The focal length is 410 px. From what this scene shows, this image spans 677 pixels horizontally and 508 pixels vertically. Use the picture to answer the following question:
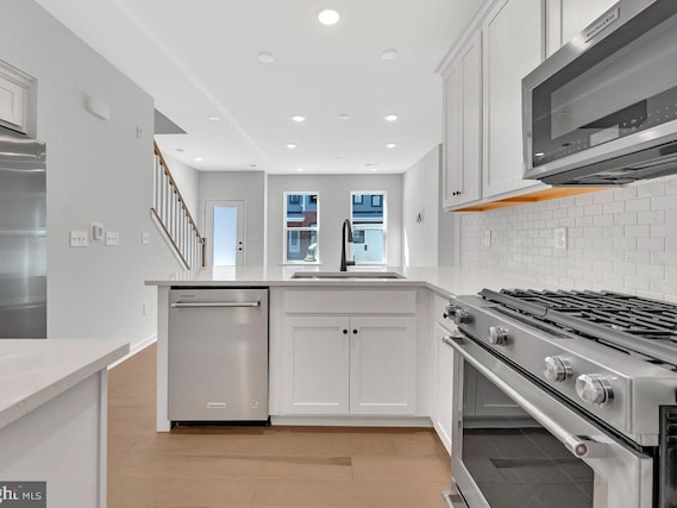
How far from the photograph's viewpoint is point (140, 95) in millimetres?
4083

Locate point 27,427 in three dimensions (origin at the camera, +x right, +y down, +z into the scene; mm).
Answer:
(-503, 282, 672)

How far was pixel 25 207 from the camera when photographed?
2379mm

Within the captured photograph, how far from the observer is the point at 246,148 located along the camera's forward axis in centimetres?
656

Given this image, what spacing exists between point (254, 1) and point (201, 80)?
4.71 feet

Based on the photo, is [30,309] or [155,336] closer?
[30,309]

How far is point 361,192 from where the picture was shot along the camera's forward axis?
9173 mm

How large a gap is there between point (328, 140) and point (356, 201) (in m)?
3.32

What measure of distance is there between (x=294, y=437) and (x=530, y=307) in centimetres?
165

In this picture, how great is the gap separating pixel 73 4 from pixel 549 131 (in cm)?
300

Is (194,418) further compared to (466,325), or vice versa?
(194,418)

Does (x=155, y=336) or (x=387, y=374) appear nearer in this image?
(x=387, y=374)

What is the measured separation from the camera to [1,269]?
2194 mm

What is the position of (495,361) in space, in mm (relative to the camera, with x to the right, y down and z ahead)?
(450, 306, 1165)

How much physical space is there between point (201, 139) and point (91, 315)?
11.6ft

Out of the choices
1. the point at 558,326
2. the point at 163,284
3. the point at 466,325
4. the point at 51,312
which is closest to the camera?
the point at 558,326

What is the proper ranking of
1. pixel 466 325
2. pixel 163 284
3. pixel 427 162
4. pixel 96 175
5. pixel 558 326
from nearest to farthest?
pixel 558 326
pixel 466 325
pixel 163 284
pixel 96 175
pixel 427 162

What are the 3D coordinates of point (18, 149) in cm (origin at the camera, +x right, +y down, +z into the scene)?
(-184, -60, 239)

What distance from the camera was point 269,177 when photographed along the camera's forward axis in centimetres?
918

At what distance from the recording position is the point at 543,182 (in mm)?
1550

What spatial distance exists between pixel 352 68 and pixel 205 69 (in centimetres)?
128

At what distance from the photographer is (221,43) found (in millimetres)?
3107

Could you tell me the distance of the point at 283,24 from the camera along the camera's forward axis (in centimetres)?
284
